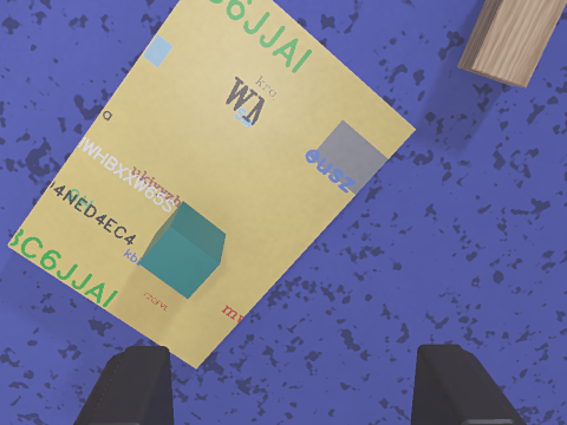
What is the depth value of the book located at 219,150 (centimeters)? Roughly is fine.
29
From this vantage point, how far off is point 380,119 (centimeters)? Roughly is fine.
29
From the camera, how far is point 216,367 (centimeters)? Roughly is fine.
37
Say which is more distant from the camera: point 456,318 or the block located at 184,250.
point 456,318
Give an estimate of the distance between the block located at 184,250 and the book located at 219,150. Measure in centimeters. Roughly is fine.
7
